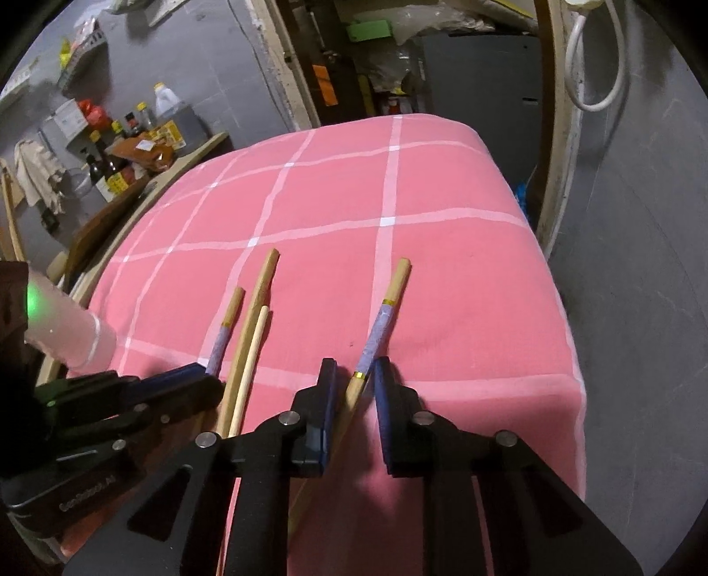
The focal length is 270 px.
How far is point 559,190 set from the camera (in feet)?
1.92

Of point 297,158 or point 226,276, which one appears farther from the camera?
point 297,158

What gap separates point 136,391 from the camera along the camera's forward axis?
0.10 meters

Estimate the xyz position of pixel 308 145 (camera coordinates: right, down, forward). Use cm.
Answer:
(-4.9, -17.1, 27.5)

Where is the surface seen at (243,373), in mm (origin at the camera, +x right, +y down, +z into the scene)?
(-58, 42, 135)

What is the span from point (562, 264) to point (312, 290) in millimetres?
981

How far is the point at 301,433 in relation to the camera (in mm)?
75

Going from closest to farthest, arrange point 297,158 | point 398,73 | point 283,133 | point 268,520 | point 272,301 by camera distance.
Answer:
point 268,520
point 272,301
point 297,158
point 283,133
point 398,73

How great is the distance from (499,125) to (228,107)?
93.7cm

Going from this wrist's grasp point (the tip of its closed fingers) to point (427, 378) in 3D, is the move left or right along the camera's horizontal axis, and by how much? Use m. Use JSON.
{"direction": "right", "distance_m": 0.032}

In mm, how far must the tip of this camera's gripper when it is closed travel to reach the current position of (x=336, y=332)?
22

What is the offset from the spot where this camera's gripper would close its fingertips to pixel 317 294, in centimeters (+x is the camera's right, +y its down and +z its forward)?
(-2.0, -3.7, 2.5)

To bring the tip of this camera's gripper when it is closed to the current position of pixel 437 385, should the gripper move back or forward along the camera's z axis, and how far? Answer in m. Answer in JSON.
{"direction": "back", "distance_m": 0.020}

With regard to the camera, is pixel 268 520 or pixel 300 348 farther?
pixel 300 348

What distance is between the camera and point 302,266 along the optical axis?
17.0cm

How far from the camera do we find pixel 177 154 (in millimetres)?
599

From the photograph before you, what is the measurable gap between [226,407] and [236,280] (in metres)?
0.09

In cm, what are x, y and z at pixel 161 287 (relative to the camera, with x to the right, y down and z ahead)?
(-17.1, -0.7, 20.2)

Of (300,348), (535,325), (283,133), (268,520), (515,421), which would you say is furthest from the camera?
(283,133)

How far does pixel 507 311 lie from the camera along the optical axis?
4.63 inches

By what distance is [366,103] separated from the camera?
4.263 ft

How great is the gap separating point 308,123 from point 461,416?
743 mm

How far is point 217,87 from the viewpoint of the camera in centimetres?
50.8

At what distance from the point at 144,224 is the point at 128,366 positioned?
237 millimetres

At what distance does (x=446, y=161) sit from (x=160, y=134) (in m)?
0.83

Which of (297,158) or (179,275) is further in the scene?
(297,158)

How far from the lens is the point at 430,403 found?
105 millimetres
